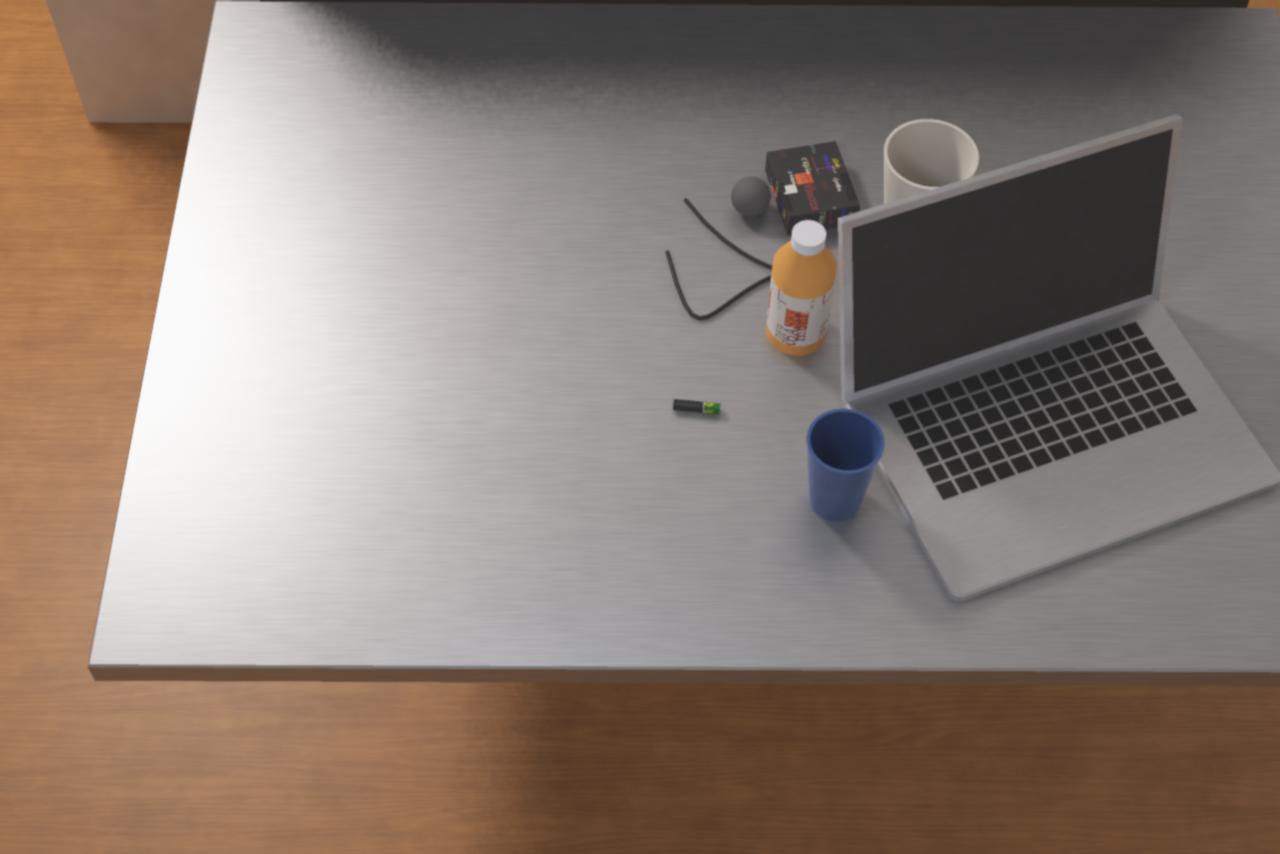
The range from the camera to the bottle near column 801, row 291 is 162 centimetres.
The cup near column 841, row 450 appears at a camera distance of 159 centimetres.
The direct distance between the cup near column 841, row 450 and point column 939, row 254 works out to 19 centimetres.
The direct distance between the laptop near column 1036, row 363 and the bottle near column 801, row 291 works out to 24 centimetres.
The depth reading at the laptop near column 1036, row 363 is 169 centimetres.
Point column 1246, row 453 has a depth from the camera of 163 centimetres.
